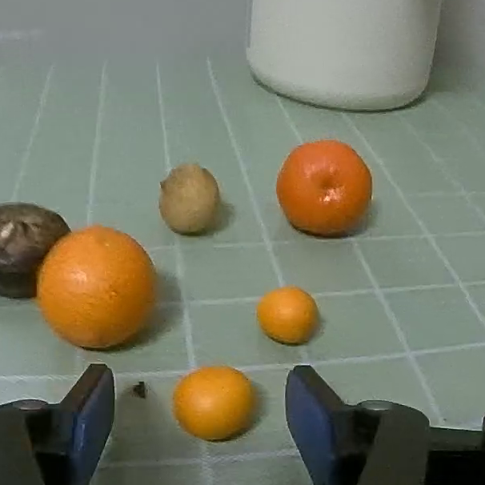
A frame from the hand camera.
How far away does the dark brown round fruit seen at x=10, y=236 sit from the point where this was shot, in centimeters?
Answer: roughly 19.8 centimeters
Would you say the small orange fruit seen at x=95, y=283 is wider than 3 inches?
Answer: no
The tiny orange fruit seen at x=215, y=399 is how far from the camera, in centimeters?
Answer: roughly 15.0 centimeters
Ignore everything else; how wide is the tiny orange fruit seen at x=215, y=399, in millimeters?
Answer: roughly 22 millimeters
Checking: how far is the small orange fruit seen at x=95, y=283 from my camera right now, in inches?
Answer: roughly 6.7 inches
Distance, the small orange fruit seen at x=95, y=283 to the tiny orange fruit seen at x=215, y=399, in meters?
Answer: roughly 0.048 meters
